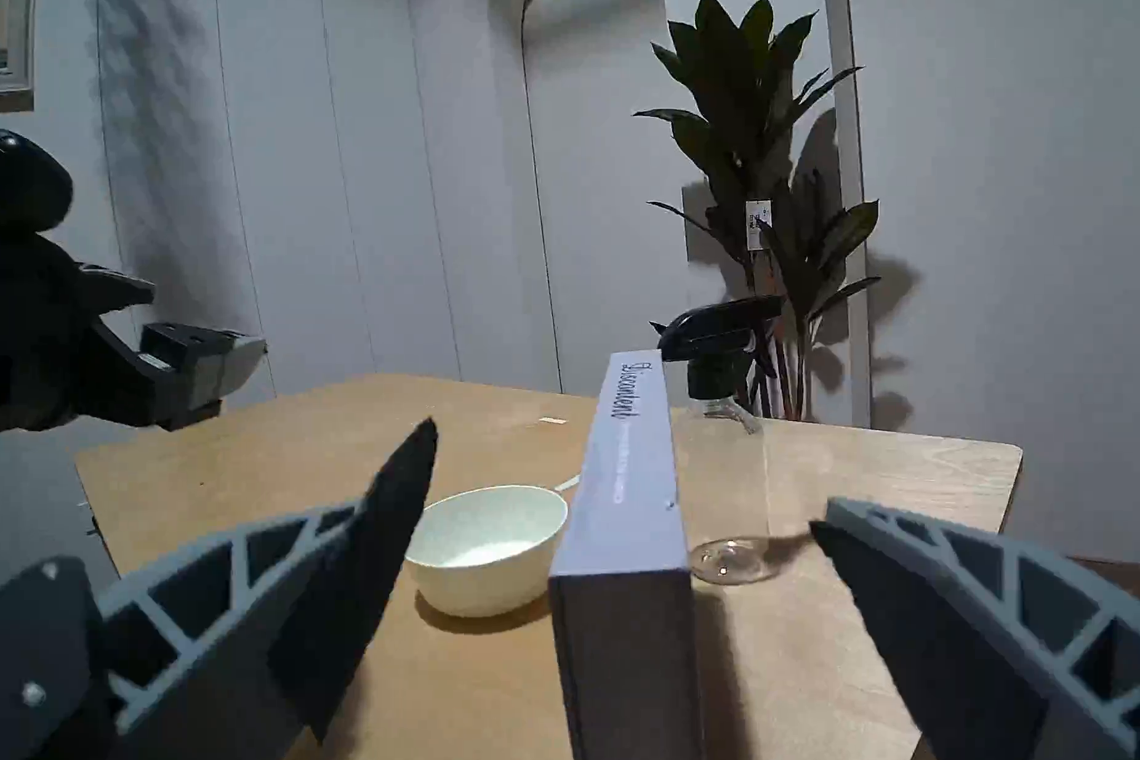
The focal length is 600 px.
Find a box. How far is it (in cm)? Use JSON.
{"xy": [633, 574], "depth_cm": 12.3}
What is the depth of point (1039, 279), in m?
1.47
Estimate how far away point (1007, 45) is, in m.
1.40
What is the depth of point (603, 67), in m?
2.16
